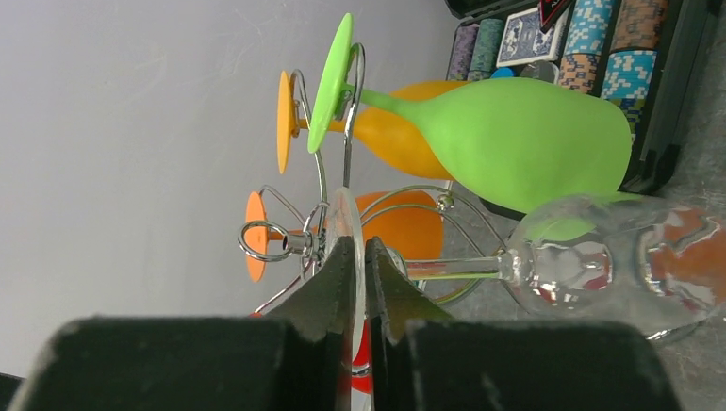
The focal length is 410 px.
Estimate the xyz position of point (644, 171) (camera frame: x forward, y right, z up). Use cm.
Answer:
(34.4, 24.1, 2.9)

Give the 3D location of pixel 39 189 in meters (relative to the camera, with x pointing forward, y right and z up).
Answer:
(0.526, -0.421, 0.022)

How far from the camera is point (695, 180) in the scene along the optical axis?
0.35 meters

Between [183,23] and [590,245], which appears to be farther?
[183,23]

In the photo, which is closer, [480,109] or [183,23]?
[480,109]

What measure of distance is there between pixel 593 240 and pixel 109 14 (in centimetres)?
58.6

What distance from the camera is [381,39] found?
63.8 centimetres

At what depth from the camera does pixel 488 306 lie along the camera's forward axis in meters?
0.56

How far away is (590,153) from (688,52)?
217mm

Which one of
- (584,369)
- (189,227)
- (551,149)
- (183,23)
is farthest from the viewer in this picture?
(189,227)

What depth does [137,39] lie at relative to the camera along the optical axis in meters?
0.52

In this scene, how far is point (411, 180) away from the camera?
0.72 meters

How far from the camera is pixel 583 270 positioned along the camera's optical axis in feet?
0.60

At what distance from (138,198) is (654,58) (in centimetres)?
62.4

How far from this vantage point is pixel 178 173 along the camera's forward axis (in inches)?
23.03

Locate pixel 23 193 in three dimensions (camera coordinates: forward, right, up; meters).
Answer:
(0.521, -0.437, 0.015)

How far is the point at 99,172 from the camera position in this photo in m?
0.55

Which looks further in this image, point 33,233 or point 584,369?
point 33,233

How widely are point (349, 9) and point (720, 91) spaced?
1.525 ft

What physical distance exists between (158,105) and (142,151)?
0.07 metres

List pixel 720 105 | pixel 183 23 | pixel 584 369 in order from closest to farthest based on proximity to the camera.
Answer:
pixel 584 369
pixel 720 105
pixel 183 23

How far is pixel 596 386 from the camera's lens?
0.03m

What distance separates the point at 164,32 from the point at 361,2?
0.929ft
